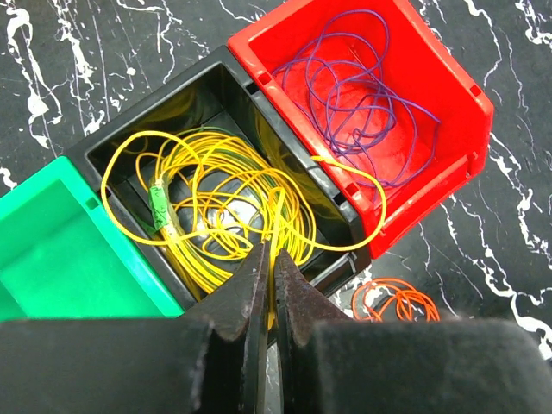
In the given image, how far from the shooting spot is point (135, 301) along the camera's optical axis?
11.32 inches

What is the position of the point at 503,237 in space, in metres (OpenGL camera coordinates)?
(0.200, -0.027, -0.324)

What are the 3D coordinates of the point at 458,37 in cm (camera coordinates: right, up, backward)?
(16.8, 15.6, -34.1)

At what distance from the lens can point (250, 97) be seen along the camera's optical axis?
0.236 meters

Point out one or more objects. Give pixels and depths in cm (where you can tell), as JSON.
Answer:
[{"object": "black bin", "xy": [141, 107], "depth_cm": 22.9}, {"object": "purple cable", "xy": [379, 95]}, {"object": "yellow cable", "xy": [211, 208]}, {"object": "red bin", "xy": [452, 96], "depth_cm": 26.3}]

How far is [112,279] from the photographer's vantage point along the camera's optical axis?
0.944ft

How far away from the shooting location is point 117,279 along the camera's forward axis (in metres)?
0.288

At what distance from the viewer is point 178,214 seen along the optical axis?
29.3cm

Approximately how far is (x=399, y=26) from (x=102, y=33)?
239mm

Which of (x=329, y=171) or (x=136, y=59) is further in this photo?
(x=136, y=59)

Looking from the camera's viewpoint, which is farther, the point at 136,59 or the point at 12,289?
the point at 136,59

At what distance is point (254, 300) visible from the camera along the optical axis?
9.1 cm

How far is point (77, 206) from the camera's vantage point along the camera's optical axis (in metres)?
0.272

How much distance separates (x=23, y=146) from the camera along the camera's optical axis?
0.971 feet

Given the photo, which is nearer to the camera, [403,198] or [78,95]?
[403,198]

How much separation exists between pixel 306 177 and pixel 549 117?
261 millimetres

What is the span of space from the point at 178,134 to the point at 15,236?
13.1cm

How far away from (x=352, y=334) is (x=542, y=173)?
38.3 centimetres
